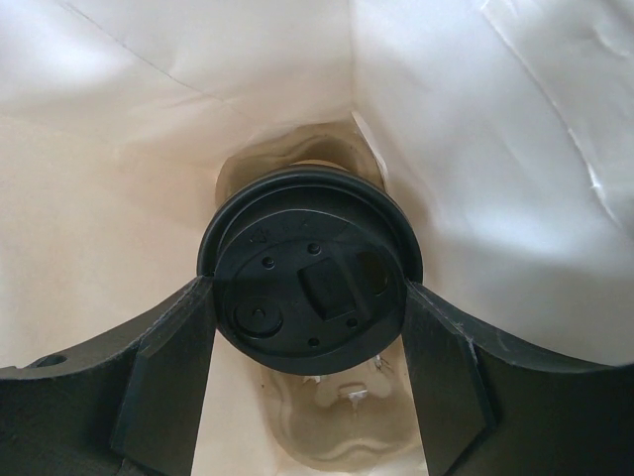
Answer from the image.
1. depth check: pixel (96, 353) vs pixel (179, 434), which is farther
pixel (179, 434)
2. depth check: pixel (79, 447) vs pixel (460, 411), which is farther
pixel (460, 411)
3. Guess how far pixel (498, 416) is from the lens. I need it in cm. Just the number.
7.1
4. Depth reading at pixel (43, 372) (cm)? Just the number.
6.1
5. Quick sanity check: pixel (567, 367) more than 5 centimetres out from the camera? Write 1 for yes and 0 for no.
1
